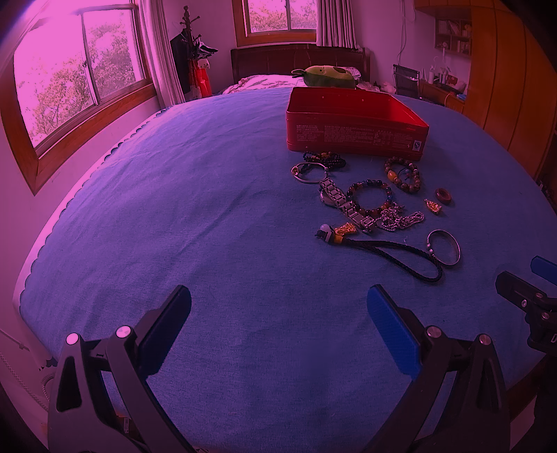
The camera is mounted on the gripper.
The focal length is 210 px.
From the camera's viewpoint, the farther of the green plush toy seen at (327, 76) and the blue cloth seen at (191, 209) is the green plush toy.
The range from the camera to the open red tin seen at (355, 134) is 11.7 inches.
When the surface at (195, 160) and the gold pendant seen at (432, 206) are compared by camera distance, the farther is the surface at (195, 160).
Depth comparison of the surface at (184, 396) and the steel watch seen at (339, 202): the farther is the steel watch seen at (339, 202).
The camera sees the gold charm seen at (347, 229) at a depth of 8.7 inches.
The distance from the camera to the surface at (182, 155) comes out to 14.3 inches.
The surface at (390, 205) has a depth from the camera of 9.4 inches.
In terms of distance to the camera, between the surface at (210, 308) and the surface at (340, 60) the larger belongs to the surface at (340, 60).
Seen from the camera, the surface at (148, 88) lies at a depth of 53.8 inches.
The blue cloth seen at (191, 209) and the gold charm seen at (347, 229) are 7.5 inches apart.
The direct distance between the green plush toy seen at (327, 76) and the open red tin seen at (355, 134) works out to 17.4 inches.
